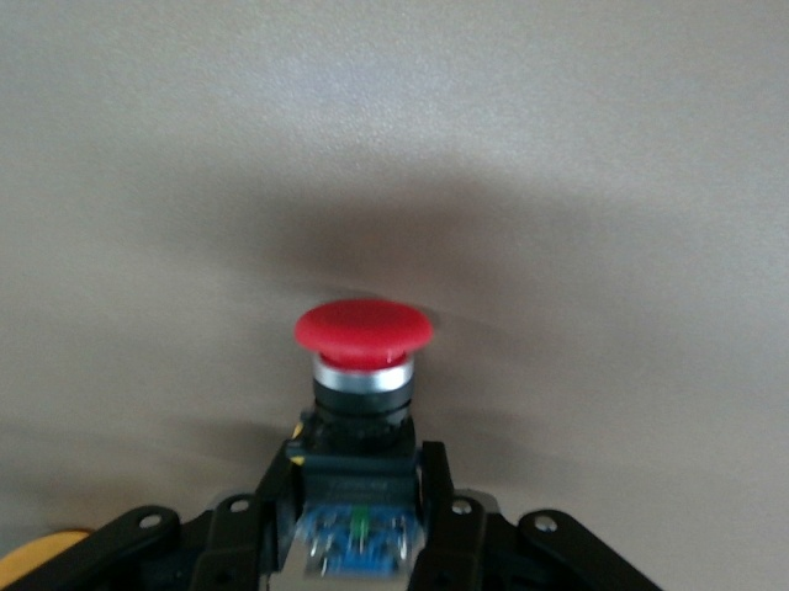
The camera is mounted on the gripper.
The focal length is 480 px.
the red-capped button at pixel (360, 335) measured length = 1.5 inches.
